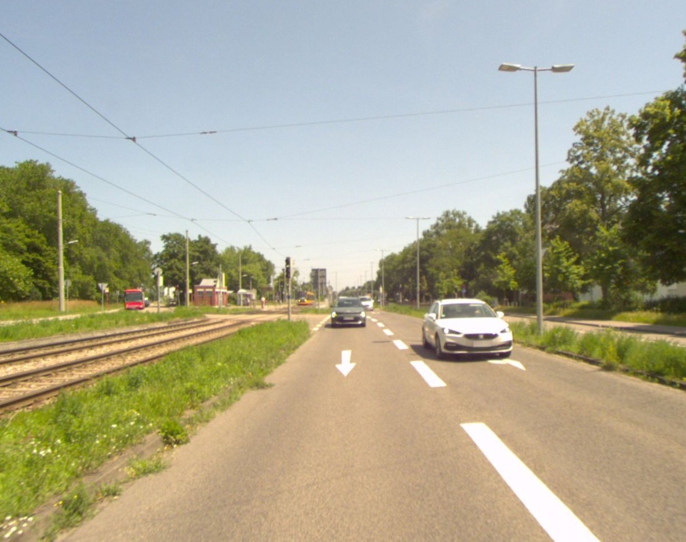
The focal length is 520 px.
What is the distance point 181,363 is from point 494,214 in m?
67.4

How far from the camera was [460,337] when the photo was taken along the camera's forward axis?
13105 millimetres

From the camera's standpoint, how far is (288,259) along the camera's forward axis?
92.3ft

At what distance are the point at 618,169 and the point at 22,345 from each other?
44.4m

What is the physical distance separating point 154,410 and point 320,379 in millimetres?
4646

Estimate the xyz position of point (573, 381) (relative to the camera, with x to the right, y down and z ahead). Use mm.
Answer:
(4483, 2147, 9710)

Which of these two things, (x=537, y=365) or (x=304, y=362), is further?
(x=304, y=362)

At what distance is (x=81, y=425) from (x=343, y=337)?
53.4 feet

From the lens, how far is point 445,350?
1308 cm

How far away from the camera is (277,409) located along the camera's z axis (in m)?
7.86

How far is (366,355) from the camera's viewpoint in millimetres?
14946

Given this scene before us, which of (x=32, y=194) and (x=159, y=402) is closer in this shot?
(x=159, y=402)

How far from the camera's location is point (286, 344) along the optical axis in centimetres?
1573

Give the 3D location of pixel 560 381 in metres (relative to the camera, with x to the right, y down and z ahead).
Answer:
(4.27, 2.17, 9.79)

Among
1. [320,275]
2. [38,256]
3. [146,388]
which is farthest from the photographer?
[38,256]

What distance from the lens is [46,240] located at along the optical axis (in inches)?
2903

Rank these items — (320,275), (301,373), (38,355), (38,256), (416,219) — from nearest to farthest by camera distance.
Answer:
(301,373), (38,355), (416,219), (320,275), (38,256)

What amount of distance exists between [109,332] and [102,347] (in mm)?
6106

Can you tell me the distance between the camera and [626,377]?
9.36m

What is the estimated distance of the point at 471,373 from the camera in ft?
36.1

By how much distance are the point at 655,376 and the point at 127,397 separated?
27.9 ft

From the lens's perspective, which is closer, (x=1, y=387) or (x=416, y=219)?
(x=1, y=387)

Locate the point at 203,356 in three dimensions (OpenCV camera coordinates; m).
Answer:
(-2.87, 1.80, 10.76)
